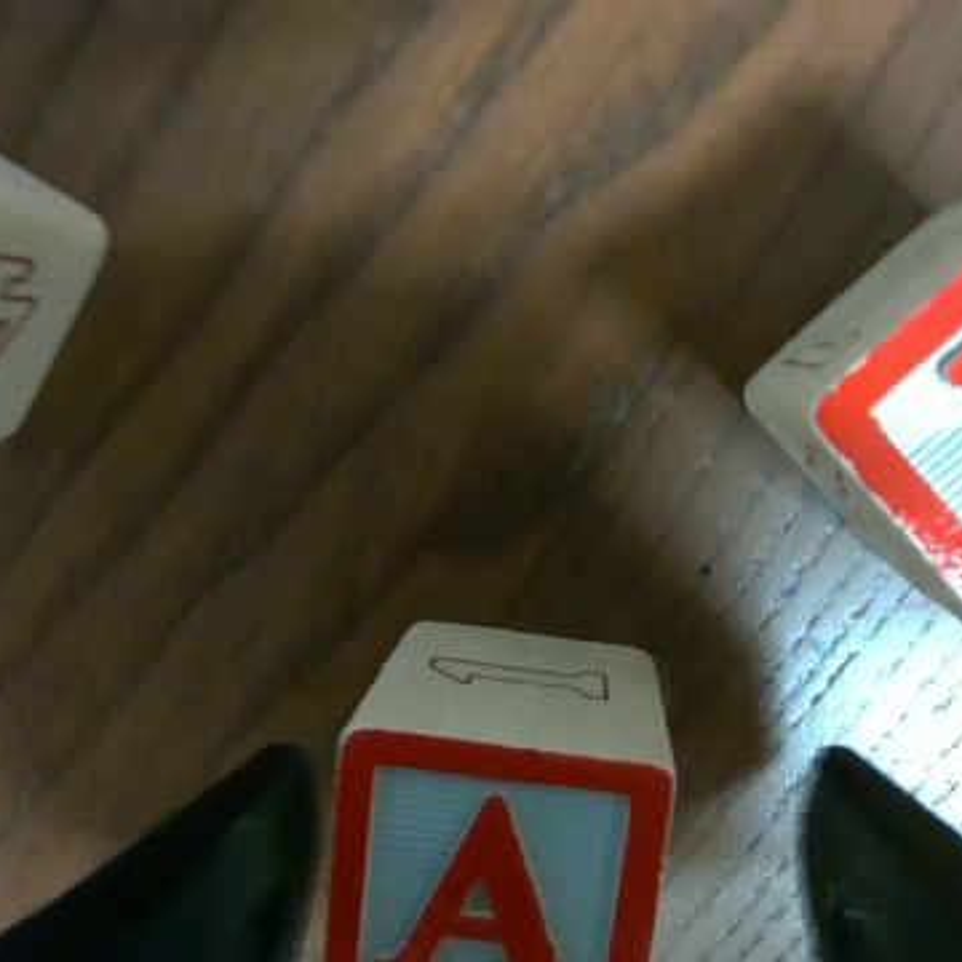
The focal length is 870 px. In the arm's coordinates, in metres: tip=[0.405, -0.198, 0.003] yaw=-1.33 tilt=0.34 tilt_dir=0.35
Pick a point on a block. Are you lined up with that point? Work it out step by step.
Block: at (506, 770)
Going straight down, the gripper lands at: (543, 789)
Offset right in the image: about -0.002 m
Offset up in the image: about 0.011 m
Image right, in the arm's axes = (cos(yaw), sin(yaw)) = (cos(-1.33), sin(-1.33)) = (0.238, -0.971)
Image up, in the arm's axes = (-sin(yaw), cos(yaw)) = (0.971, 0.238)
Move = offset right * image right + offset up * image up = -0.002 * (0.238, -0.971) + 0.011 * (0.971, 0.238) = (0.010, 0.005) m
New position = tip + move = (0.405, -0.198) + (0.010, 0.005) = (0.415, -0.193) m
Distance to move = sqrt(0.010^2 + 0.005^2) = 0.011 m
Lined up (within 0.02 m)? 0.011 < 0.02, so yes
